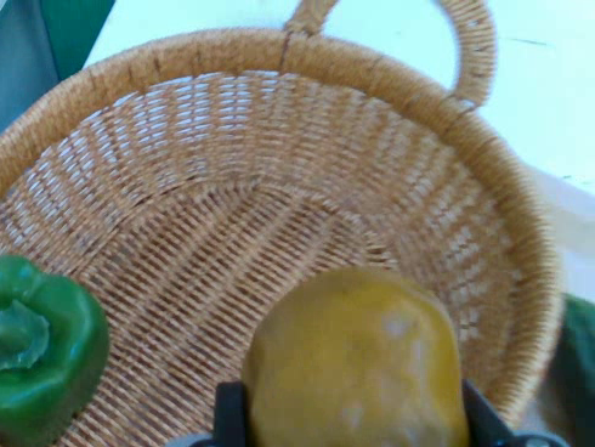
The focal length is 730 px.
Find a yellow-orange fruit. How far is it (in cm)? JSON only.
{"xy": [357, 413], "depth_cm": 14.6}
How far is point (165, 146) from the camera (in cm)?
41.3
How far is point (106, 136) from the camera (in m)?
0.393
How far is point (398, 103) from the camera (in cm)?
37.3
